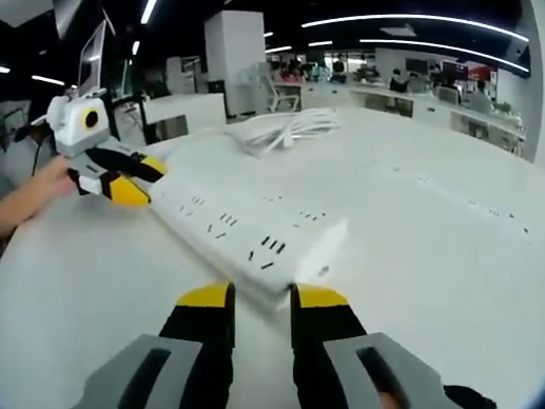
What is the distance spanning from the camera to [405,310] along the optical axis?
118mm

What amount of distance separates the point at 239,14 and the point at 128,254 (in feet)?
16.658

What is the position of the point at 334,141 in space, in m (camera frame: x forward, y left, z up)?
(0.420, -0.125, 0.123)

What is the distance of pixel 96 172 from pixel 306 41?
571.7cm

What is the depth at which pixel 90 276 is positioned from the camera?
14.3 cm

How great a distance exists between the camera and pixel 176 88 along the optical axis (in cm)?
413.2

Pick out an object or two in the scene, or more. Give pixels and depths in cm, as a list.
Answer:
- power strip [244, 235]: 15.8 cm

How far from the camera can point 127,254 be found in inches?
6.79

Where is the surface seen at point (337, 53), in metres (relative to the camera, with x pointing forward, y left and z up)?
(4.209, -1.594, 3.518)

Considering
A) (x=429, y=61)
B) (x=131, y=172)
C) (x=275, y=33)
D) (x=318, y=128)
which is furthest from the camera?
(x=275, y=33)

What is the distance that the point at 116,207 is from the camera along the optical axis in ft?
0.800

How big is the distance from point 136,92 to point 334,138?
1447 mm

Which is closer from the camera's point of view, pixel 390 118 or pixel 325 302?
pixel 325 302

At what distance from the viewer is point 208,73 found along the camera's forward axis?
4165 mm

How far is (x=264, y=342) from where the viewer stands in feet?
0.370

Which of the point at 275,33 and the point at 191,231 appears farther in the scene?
the point at 275,33

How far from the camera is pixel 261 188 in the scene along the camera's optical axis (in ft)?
0.882

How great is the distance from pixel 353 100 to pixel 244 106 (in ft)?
8.552
